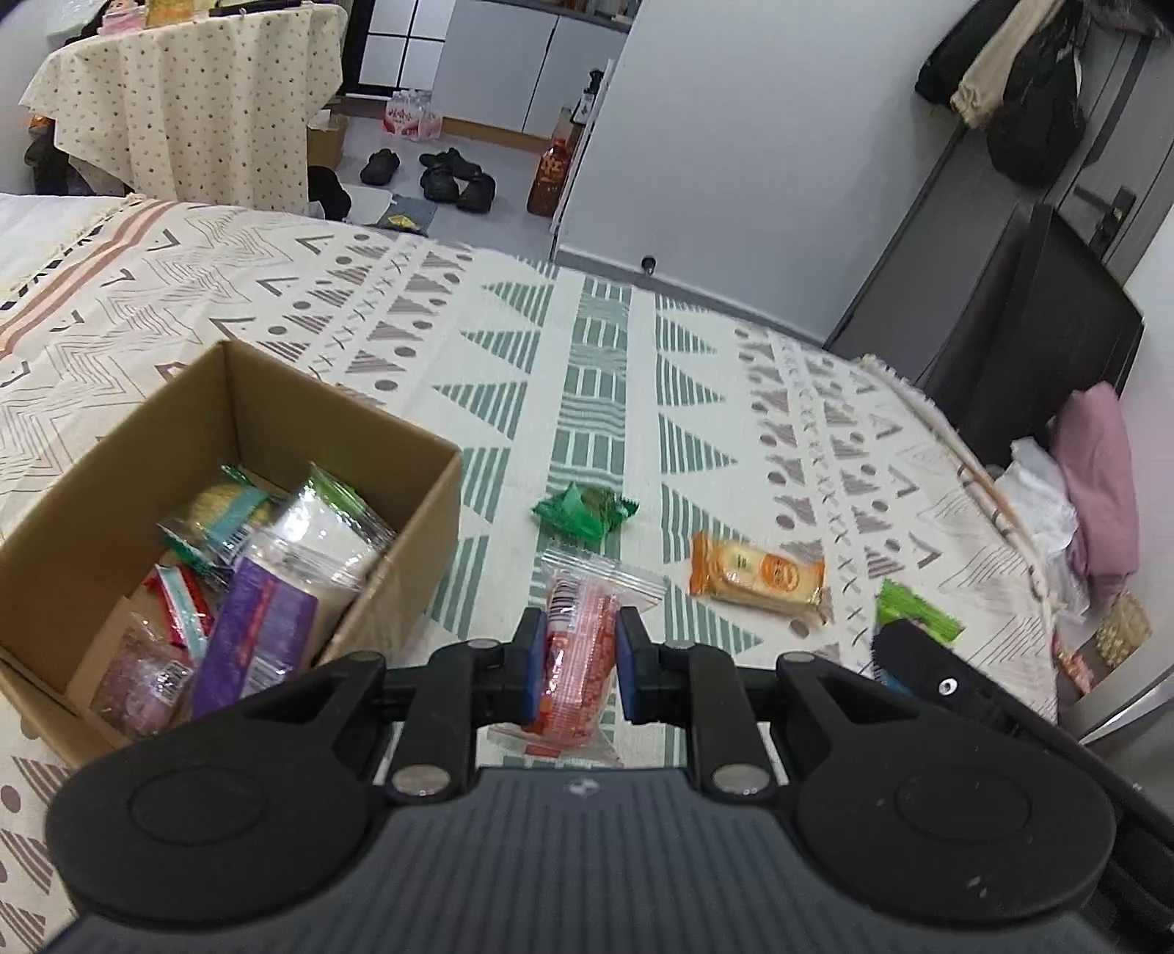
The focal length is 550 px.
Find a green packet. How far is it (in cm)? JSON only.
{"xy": [585, 511], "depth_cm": 32.2}
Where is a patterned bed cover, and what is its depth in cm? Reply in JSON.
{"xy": [560, 376], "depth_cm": 45.5}
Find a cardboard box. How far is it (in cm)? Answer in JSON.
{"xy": [323, 144], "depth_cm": 148.6}
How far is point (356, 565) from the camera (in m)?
0.228
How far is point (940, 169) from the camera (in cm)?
110.3
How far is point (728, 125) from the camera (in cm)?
118.1
